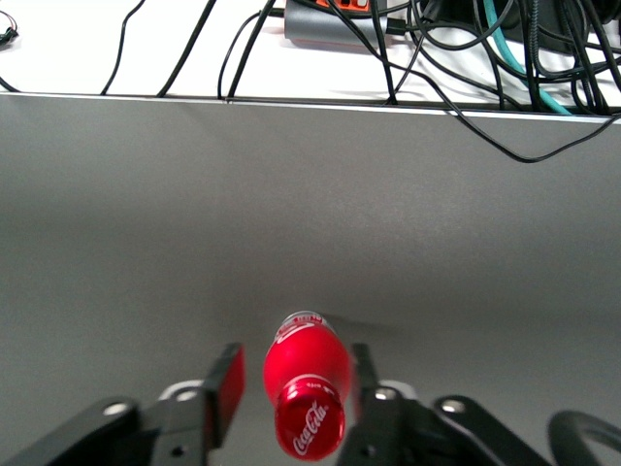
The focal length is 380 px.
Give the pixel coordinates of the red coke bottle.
(308, 374)
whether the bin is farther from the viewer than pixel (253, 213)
Not in view
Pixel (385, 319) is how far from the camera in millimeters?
323
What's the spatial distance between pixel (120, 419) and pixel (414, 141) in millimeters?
310
